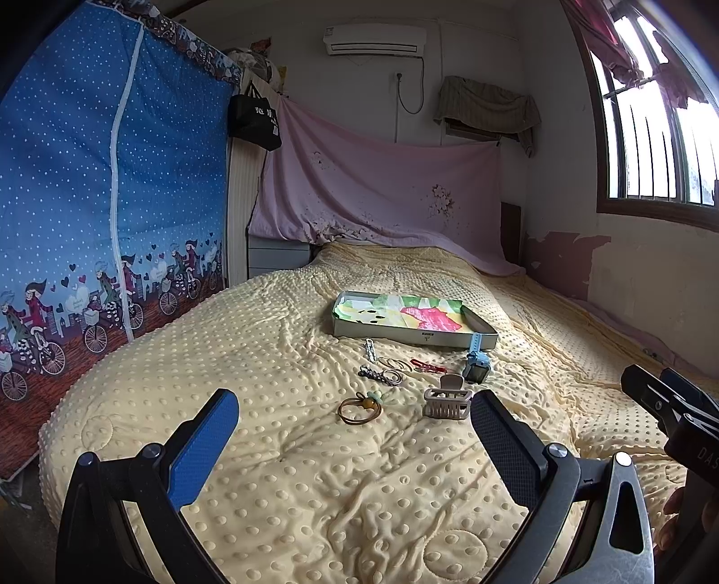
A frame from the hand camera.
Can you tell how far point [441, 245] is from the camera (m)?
1.502 metres

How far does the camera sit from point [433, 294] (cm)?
92.7 centimetres

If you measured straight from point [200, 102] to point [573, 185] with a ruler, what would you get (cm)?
198.9 centimetres

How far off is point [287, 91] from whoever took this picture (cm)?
167.7 centimetres

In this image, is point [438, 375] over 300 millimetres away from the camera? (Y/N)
Y

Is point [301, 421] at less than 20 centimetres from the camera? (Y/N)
N

